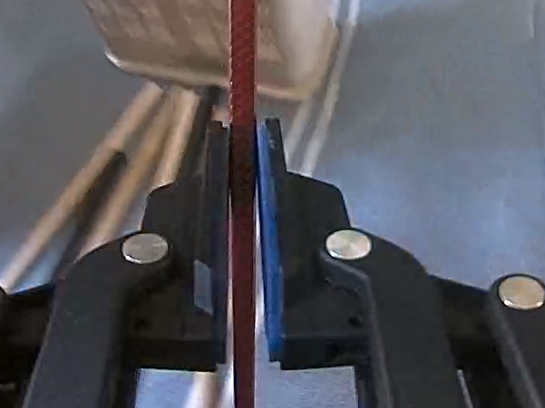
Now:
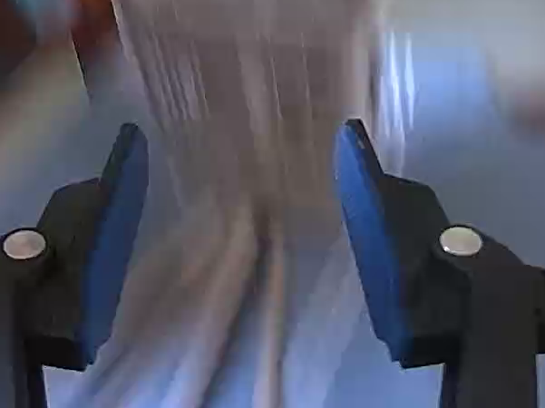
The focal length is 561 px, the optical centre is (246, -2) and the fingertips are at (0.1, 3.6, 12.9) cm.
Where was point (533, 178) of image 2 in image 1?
[513, 20]
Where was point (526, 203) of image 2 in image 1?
[506, 45]
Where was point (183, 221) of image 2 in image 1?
[128, 115]
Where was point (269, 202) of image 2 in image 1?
[211, 84]
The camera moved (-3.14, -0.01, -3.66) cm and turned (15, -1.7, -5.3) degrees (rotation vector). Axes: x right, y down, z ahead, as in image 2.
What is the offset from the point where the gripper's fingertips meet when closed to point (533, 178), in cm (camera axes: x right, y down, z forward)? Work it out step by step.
Same point in image 1: (513, 20)
Lens distortion: too large to triangulate
Depth ≈ 30.6 cm
Right of the camera ≈ 18.1 cm
Down from the camera ≈ 11.3 cm
Offset = (right, down, depth) - fingertips = (18.1, 11.3, 30.6) - (0.1, 3.6, 12.9) = (18.0, 7.7, 17.7) cm
If I closed now, would that point be between the fingertips? no
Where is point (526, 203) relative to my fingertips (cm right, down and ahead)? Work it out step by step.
Same point in image 1: (506, 45)
Lens distortion: too large to triangulate
Depth ≈ 29.6 cm
Right of the camera ≈ 17.2 cm
Down from the camera ≈ 12.6 cm
Offset = (right, down, depth) - fingertips = (17.2, 12.6, 29.6) - (0.1, 3.6, 12.9) = (17.1, 9.0, 16.7) cm
If I closed now, would that point be between the fingertips? no
